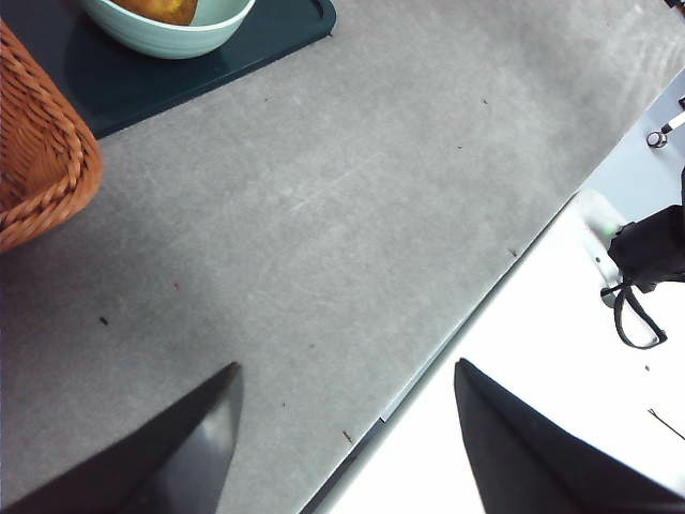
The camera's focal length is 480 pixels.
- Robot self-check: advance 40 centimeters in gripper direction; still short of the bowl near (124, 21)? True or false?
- False
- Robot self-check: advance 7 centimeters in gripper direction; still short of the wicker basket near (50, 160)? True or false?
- True
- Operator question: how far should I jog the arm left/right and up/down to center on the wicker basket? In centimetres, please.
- The in-plane displacement between the gripper axis and the wicker basket amounts to 14.9 centimeters to the left and 3.2 centimeters up.
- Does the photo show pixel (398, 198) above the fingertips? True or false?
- True.
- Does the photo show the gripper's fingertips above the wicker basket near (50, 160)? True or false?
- False.
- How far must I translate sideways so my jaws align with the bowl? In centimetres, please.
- The side offset from the fingertips to the bowl works out to 13.5 centimeters to the left.
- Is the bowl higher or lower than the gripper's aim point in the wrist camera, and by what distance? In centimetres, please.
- In the wrist camera image, the vertical offset of the bowl from the gripper's pointing line is 10.1 centimeters up.
